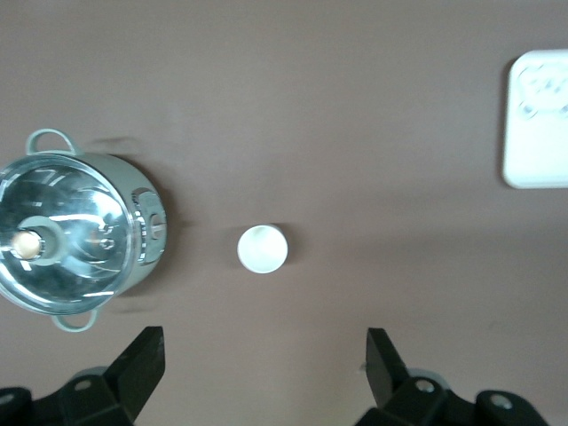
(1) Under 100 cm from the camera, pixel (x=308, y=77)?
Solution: yes
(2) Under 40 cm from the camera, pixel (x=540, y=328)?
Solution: no
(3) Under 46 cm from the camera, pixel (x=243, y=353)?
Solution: no
